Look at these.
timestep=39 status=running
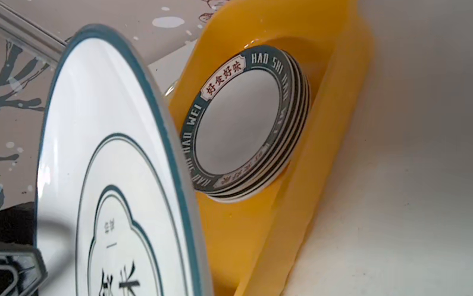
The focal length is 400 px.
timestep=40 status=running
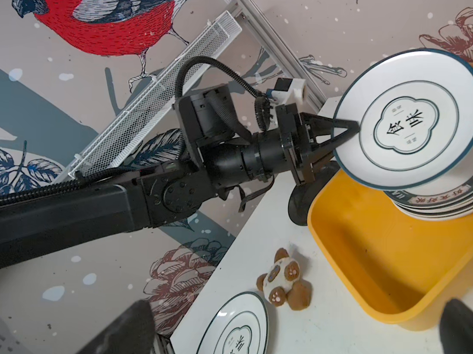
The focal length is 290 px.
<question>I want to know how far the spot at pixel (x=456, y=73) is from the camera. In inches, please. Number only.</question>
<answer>11</answer>
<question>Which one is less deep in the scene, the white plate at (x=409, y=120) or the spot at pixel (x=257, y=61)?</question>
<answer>white plate at (x=409, y=120)</answer>
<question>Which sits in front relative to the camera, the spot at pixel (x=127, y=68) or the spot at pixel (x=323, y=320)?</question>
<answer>spot at pixel (x=323, y=320)</answer>
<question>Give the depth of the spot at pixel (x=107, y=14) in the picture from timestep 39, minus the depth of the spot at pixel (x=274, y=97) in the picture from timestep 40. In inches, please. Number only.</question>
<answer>13</answer>
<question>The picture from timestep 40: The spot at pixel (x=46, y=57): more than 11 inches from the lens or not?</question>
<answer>yes</answer>
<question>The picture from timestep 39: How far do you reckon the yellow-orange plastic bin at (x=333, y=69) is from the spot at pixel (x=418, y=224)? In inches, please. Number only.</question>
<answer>5</answer>
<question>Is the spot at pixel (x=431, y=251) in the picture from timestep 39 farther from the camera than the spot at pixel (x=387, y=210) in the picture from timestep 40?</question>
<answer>no</answer>
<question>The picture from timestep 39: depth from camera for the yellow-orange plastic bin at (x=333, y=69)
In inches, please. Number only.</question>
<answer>14</answer>
